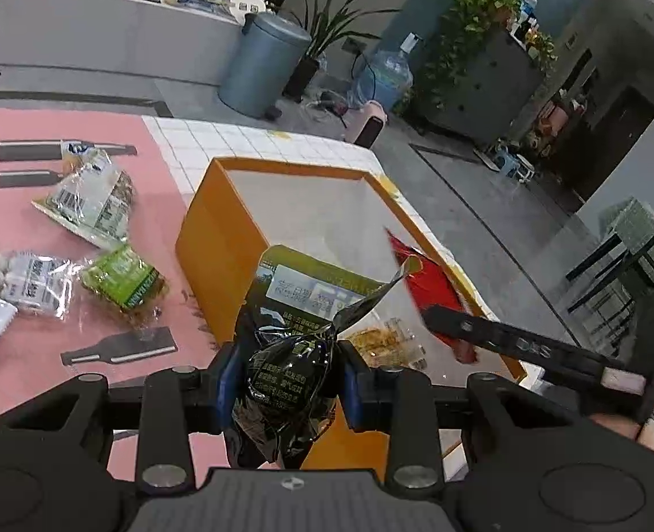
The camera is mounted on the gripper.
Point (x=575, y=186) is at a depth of 443cm.
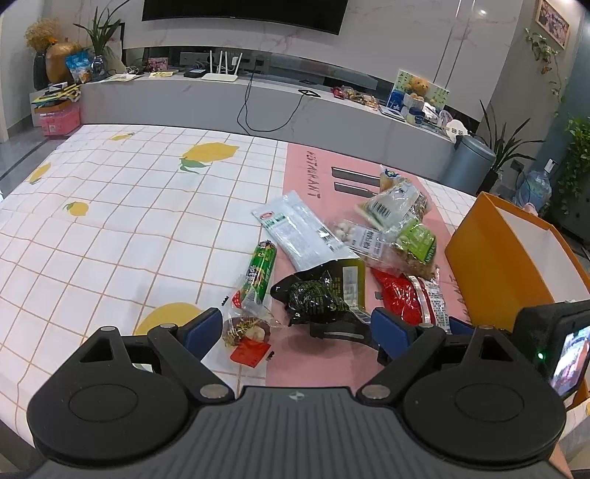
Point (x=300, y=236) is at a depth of 29cm.
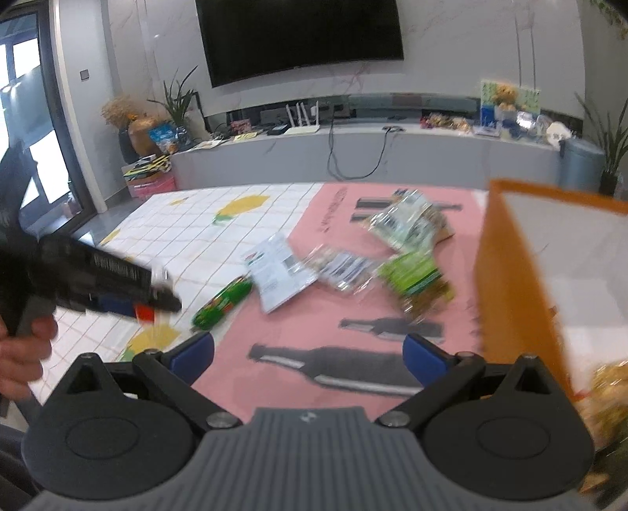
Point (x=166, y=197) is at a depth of 68cm.
